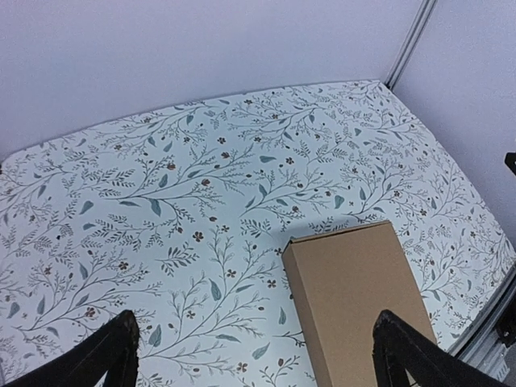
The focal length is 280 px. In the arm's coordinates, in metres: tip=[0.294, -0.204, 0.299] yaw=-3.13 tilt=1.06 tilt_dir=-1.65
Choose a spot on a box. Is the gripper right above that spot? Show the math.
Box: at (348, 274)
Spot straight below the gripper: (223, 351)
Offset right in the picture: about 0.166 m
Offset up in the picture: about 0.099 m
Picture right, in the arm's axes = (cos(yaw), sin(yaw)) = (cos(-3.13), sin(-3.13)) = (-1.000, -0.012)
Picture up, in the arm's axes = (-sin(yaw), cos(yaw)) = (0.012, -1.000)
Move = offset right * picture right + offset up * picture up = 0.166 * (-1.000, -0.012) + 0.099 * (0.012, -1.000) = (-0.165, -0.101) m
Goal = tip + move = (0.294, -0.204) + (-0.165, -0.101) = (0.129, -0.305) m
Distance to move = sqrt((-0.165)^2 + (-0.101)^2) = 0.193 m
Lined up (within 0.02 m)? 0.193 >= 0.02, so no
